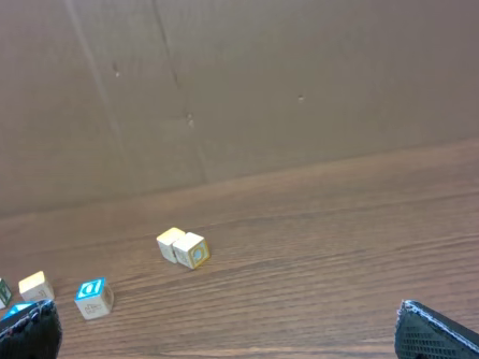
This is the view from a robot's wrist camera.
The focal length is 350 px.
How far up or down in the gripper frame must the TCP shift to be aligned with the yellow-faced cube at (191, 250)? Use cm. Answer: down by 16.4 cm
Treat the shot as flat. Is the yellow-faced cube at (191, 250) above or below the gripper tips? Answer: above
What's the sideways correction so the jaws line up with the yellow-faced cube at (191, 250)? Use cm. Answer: left by 4.2 cm
